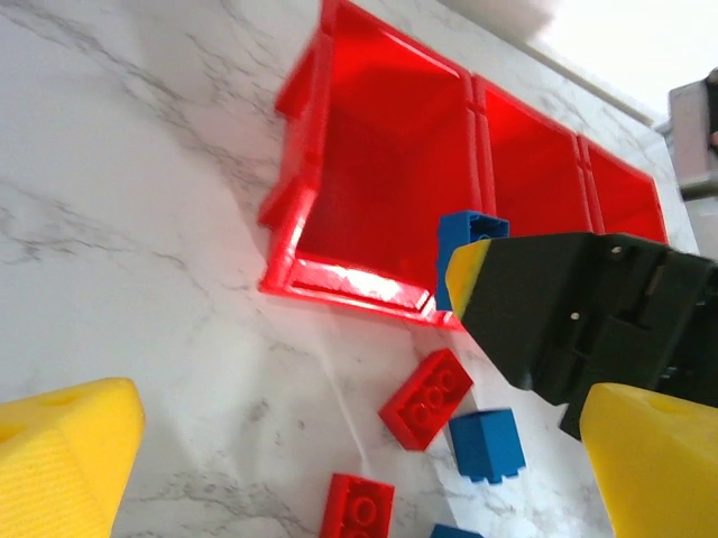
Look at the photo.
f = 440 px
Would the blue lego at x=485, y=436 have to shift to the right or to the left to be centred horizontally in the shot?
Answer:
left
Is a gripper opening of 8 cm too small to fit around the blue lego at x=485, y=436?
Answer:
no
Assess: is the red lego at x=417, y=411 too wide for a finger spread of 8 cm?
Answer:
no
